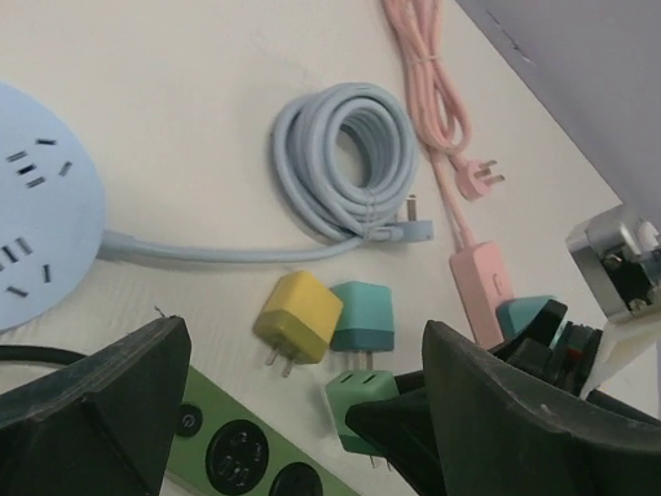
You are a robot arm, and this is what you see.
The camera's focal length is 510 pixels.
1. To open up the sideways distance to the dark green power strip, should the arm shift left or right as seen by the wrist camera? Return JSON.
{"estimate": "right"}
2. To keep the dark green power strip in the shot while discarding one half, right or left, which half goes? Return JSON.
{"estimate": "right"}
